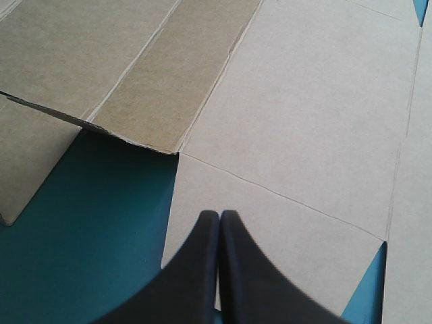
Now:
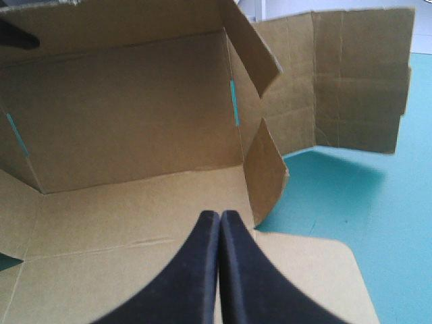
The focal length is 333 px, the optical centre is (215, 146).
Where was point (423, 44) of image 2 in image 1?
out of view
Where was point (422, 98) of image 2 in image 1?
out of view
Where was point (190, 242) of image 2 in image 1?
on the gripper
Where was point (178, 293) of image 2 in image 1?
on the gripper
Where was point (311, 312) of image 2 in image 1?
on the gripper
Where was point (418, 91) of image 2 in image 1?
out of view
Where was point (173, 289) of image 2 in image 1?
on the gripper
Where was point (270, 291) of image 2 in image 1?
on the gripper
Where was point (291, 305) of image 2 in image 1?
on the gripper
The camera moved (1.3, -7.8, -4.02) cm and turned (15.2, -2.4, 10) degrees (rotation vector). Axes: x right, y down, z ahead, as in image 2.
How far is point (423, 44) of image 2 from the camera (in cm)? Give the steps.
Same point in image 1: out of view, so can't triangulate
Depth: about 60.8 cm
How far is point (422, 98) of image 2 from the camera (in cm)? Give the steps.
Same point in image 1: out of view, so can't triangulate
Depth: about 51.5 cm
